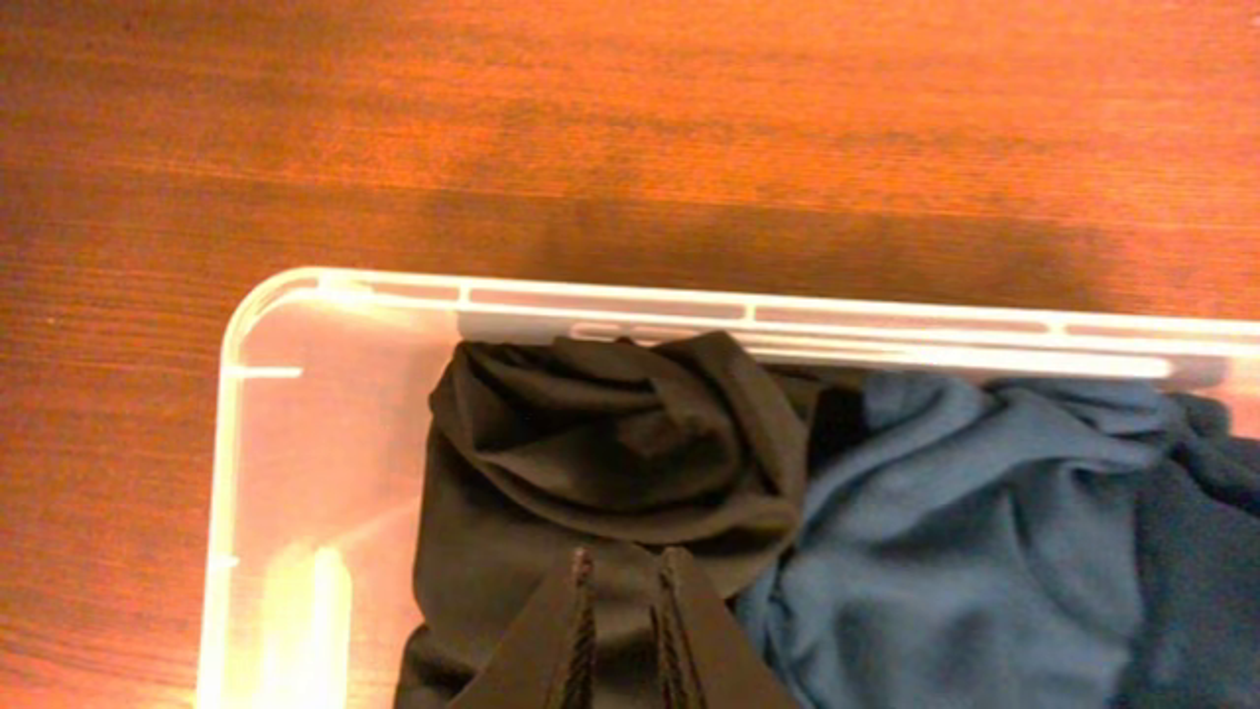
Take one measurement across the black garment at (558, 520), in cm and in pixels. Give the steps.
Actual size ~ 13.2 cm
Opposite edges: (422, 522), (798, 518)
Apparent size = sqrt((798 - 422)**2 + (522 - 518)**2) = 376 px
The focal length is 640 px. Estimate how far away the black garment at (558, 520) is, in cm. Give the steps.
Distance = focal length * actual size / apparent size = 640 * 13.2 / 376 = 22.5 cm
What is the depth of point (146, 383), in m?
0.34
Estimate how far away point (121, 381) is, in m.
0.34
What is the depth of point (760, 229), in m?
0.31
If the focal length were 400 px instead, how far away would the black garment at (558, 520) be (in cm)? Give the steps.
Distance = focal length * actual size / apparent size = 400 * 13.2 / 376 = 14.0 cm
